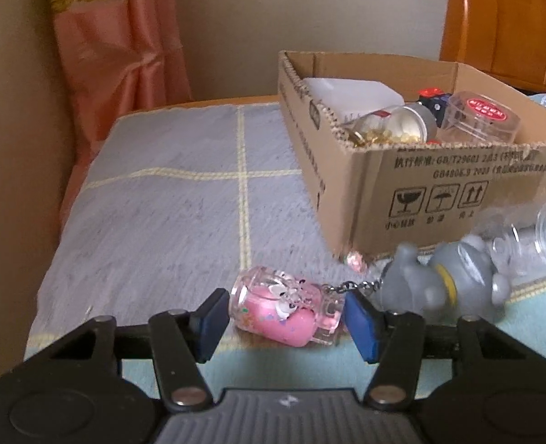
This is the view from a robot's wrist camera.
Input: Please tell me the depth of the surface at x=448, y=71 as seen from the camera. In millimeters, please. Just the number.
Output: 368
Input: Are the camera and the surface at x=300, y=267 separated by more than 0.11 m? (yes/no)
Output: Yes
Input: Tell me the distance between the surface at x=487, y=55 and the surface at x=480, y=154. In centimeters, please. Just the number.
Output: 77.7
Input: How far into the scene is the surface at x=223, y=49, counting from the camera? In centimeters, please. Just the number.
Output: 79.8
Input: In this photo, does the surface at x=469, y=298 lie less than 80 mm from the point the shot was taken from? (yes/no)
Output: No
